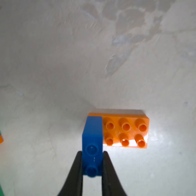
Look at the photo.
How far away does the blue brick at pixel (92, 136) sit from the point where this was shot in cm?
Answer:
The blue brick at pixel (92, 136) has a depth from the camera of 8.6 centimeters.
How far back from the lens is the orange brick at pixel (126, 134) in cm?
Answer:
The orange brick at pixel (126, 134) has a depth from the camera of 11.7 centimeters.
How much is the distance from the orange brick at pixel (126, 134) to the blue brick at pixel (92, 136) in cm?
Answer:
The straight-line distance between the orange brick at pixel (126, 134) and the blue brick at pixel (92, 136) is 4.7 centimeters.
The point at (150, 115) — depth in cm?
Answer:
The point at (150, 115) lies at roughly 11.7 centimeters from the camera.
